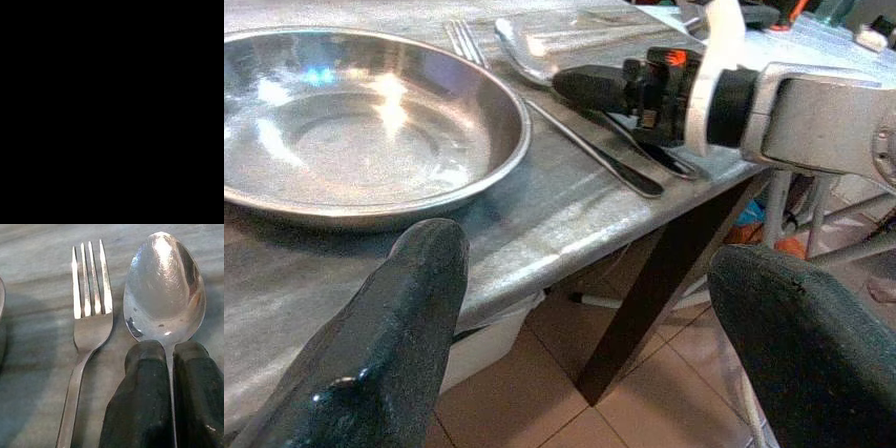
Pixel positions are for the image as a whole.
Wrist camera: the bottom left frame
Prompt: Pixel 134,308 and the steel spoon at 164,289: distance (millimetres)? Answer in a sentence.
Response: As the crow flies, pixel 134,308 to the steel spoon at 164,289 is 18 millimetres.

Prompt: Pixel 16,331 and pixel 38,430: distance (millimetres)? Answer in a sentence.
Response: As the crow flies, pixel 16,331 to pixel 38,430 is 67 millimetres.

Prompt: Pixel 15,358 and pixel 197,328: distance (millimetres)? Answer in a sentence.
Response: As the crow flies, pixel 15,358 to pixel 197,328 is 92 millimetres.

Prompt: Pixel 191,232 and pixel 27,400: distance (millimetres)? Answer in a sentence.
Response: As the crow flies, pixel 191,232 to pixel 27,400 is 140 millimetres.

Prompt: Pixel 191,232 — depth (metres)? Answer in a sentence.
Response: In camera coordinates, pixel 191,232 has a depth of 0.165 metres.

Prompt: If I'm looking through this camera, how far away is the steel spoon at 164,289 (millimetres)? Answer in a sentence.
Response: Measured from the camera, the steel spoon at 164,289 is 126 millimetres away.

